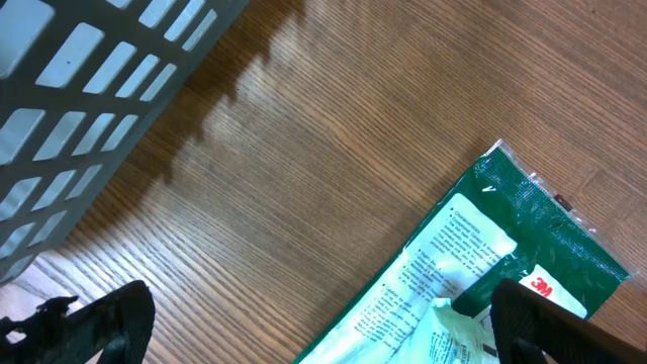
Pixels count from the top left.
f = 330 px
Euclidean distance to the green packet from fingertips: 6.9 in.
